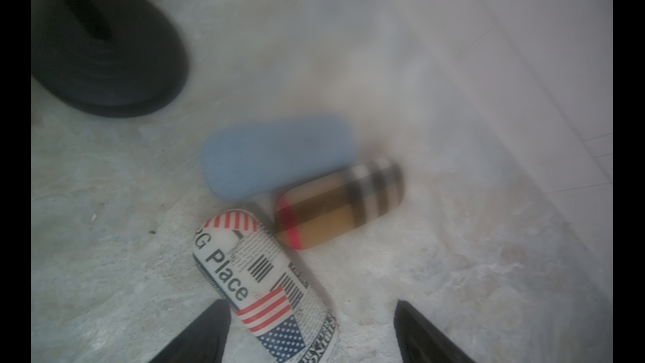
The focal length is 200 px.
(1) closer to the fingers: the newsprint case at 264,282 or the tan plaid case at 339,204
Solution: newsprint case
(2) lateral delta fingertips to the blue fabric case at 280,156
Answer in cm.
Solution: 3.2 left
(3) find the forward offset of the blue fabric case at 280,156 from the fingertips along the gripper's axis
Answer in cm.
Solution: 12.1
